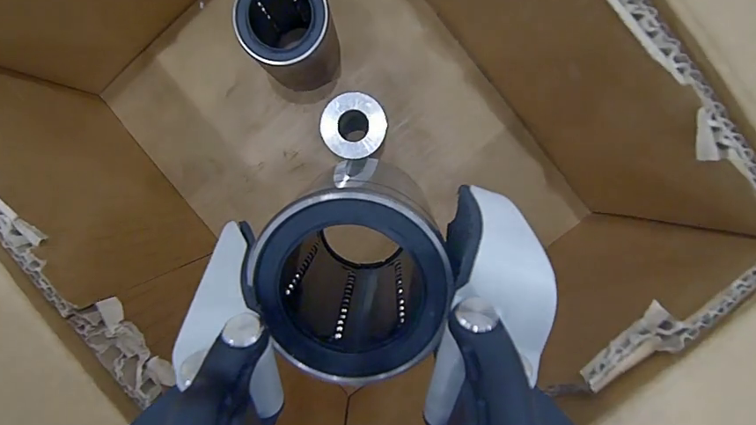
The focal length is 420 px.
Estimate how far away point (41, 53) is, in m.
0.229
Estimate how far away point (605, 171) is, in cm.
22.5
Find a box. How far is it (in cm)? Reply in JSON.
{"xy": [650, 13], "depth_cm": 13.1}
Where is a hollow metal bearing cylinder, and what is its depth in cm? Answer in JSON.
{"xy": [282, 19], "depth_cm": 24.7}
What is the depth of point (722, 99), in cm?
13.1
